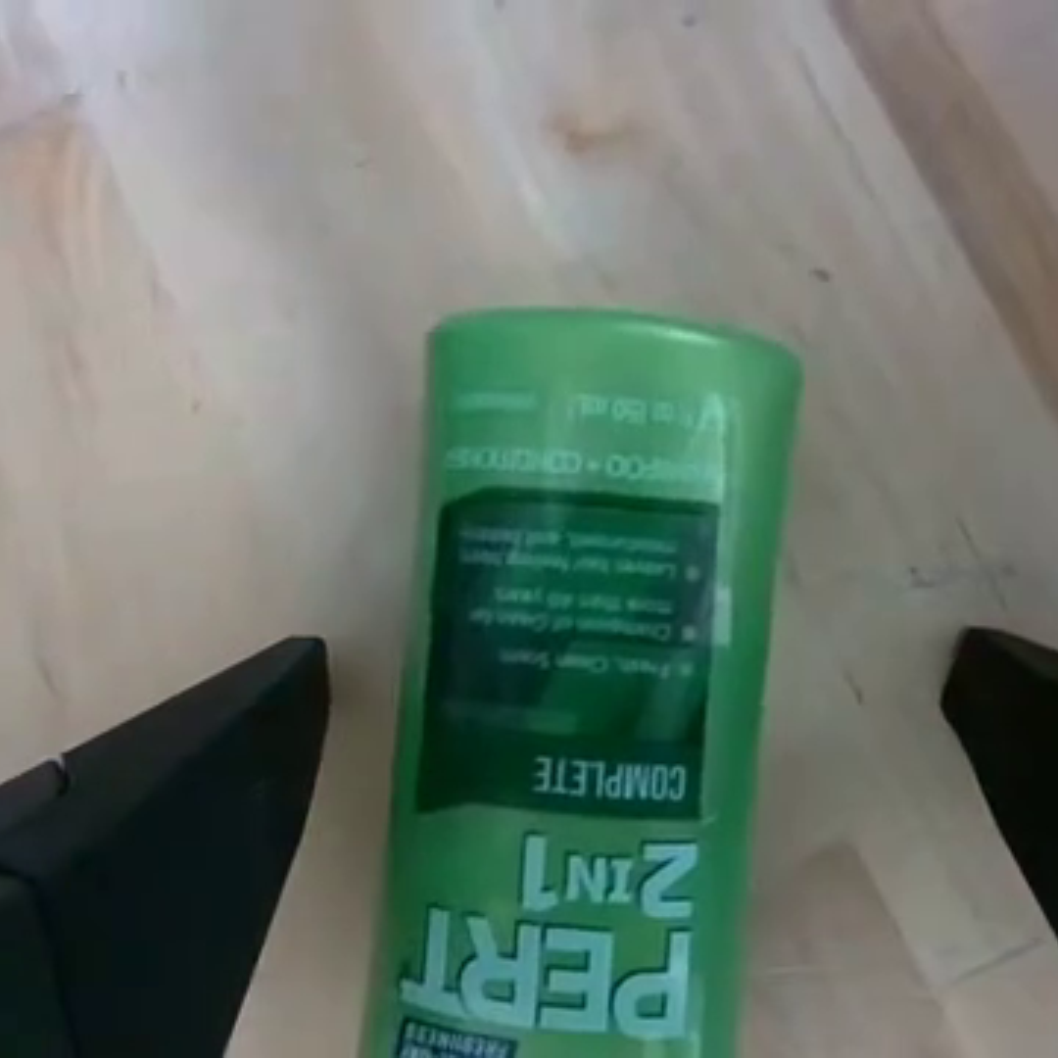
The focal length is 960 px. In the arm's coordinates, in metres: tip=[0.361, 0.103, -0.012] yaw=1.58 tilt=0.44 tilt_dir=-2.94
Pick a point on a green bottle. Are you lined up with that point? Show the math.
Green bottle: at (612, 415)
Where the gripper would land: (670, 686)
Gap right in the image ~ -0.006 m
Gap up in the image ~ 0.026 m
Image right, in the arm's axes = (cos(yaw), sin(yaw)) = (cos(1.58), sin(1.58)) = (-0.009, 1.000)
Image up, in the arm's axes = (-sin(yaw), cos(yaw)) = (-1.000, -0.009)
Move = gap right * image right + gap up * image up = -0.006 * (-0.009, 1.000) + 0.026 * (-1.000, -0.009) = (-0.026, -0.006) m
New position = tip + move = (0.361, 0.103) + (-0.026, -0.006) = (0.335, 0.097) m
Distance to move = sqrt((-0.026)**2 + (-0.006)**2) = 0.027 m
Lined up (within 0.02 m)? 0.027 >= 0.02, so no
